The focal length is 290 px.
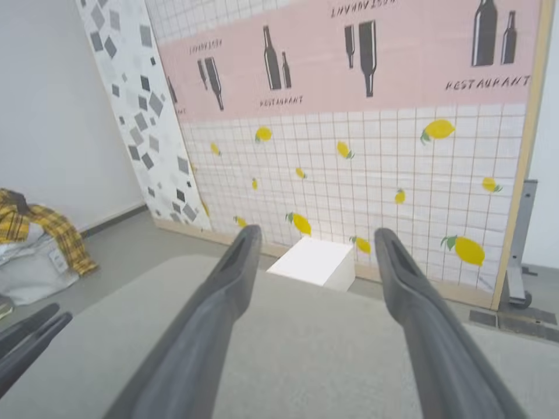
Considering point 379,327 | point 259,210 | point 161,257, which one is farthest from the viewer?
point 161,257

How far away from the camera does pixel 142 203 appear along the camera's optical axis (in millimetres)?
2176

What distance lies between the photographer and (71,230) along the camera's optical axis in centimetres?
157.2

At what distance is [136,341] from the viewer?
496 millimetres

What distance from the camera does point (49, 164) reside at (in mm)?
1718

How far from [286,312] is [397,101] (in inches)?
24.85

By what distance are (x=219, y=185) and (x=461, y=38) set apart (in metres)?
1.065

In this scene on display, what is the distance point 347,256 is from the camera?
103.0 centimetres

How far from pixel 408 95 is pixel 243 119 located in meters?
0.610

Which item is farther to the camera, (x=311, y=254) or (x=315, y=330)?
(x=311, y=254)

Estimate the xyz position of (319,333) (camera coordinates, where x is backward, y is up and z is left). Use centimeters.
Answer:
(-43.4, -18.9, -6.2)

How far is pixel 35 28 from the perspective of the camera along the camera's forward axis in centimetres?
154.2

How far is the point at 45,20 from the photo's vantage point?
1561 millimetres

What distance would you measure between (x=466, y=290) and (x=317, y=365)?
28.59 inches

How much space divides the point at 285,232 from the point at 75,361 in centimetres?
85.3

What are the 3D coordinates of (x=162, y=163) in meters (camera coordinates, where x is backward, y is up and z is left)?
(-1.569, 0.244, 0.607)

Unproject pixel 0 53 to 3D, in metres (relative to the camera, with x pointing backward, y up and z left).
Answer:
(-1.468, 0.773, 1.382)

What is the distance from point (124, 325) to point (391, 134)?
0.789m

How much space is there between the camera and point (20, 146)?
1609mm

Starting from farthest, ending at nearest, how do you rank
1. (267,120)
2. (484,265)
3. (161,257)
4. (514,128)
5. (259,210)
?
(161,257), (259,210), (267,120), (484,265), (514,128)

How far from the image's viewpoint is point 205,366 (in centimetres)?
6.5

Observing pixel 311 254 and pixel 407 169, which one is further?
pixel 311 254

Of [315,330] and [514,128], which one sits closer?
[315,330]
